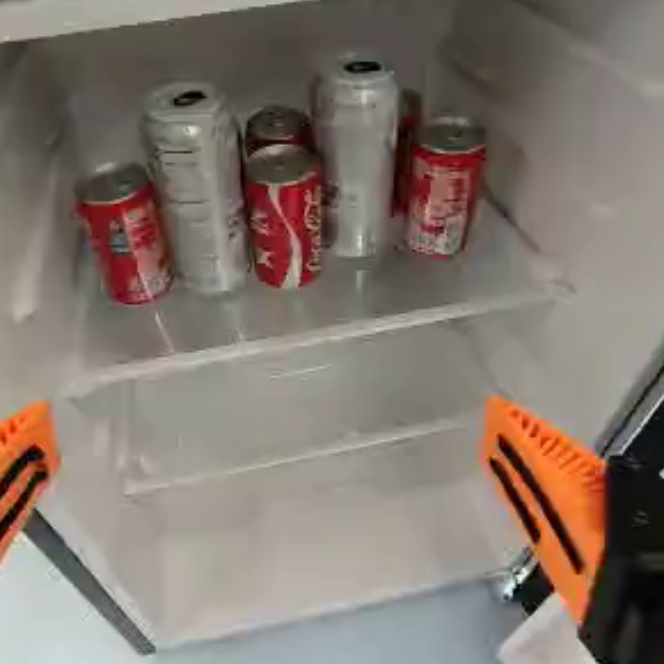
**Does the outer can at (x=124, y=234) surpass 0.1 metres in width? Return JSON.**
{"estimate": false}

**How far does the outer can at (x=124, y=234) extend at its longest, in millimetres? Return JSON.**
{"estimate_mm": 109}

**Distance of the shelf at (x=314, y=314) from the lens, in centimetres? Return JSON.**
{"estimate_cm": 42.9}

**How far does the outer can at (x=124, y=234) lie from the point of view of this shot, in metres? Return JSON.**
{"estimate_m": 0.401}

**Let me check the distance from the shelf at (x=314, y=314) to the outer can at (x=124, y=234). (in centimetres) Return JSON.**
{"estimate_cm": 15.7}

